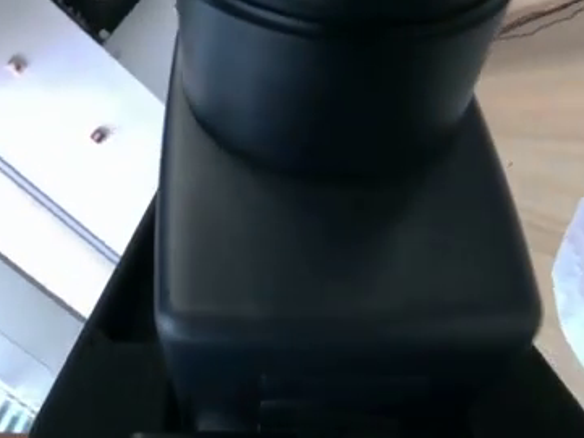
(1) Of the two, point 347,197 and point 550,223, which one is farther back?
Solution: Point 550,223
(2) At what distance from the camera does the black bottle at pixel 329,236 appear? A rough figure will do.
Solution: 6 centimeters
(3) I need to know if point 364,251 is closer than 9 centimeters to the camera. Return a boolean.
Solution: True
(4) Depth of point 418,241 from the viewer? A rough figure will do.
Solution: 6 centimeters
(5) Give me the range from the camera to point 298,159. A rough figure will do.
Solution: 7 centimeters
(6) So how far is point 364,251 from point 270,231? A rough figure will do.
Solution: 1 centimeter
